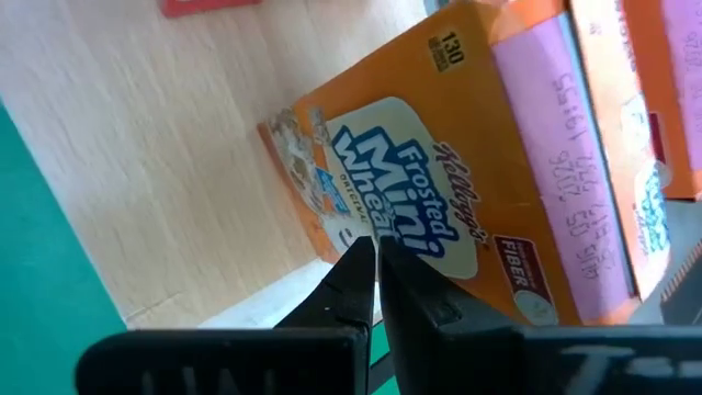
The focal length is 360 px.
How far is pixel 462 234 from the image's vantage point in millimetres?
83

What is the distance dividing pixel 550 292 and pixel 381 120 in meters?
0.054

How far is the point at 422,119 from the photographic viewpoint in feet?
0.258

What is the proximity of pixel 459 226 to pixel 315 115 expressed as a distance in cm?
6.1

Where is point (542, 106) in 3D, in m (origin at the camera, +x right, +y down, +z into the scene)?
(0.033, -0.015, 0.061)

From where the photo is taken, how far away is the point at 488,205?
7.4 cm

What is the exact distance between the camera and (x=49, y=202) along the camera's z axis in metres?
0.126

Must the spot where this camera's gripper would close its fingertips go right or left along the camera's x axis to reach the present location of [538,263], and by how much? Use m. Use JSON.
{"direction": "right", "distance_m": 0.027}

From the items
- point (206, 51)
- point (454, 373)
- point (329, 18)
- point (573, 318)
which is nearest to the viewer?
point (454, 373)

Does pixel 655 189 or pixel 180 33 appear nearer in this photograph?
pixel 655 189

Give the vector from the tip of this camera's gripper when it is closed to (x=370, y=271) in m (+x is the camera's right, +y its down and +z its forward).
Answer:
(-0.006, -0.001, -0.028)

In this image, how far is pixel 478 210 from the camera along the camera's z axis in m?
0.076

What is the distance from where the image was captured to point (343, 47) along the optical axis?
179 mm

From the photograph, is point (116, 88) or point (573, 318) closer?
point (573, 318)

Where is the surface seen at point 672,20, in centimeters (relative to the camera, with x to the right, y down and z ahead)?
(7.6, -4.1, 8.3)

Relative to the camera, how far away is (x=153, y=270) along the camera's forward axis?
5.53 inches

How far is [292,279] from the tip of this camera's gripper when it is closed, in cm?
7.3

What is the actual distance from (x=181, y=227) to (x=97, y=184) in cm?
3.3

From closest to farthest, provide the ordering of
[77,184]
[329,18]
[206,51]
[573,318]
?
[573,318], [77,184], [206,51], [329,18]

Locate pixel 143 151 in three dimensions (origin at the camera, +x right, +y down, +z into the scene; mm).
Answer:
(-80, -17, 138)

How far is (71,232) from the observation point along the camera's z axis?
12.9 centimetres

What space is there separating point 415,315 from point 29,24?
0.157 metres

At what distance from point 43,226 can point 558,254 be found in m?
0.160

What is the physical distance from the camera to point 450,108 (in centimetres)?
7.2

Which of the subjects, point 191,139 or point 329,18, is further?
point 329,18

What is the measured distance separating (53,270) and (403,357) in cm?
12.8

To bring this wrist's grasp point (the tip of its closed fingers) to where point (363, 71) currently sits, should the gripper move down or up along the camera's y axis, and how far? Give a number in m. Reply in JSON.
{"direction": "up", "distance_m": 0.050}
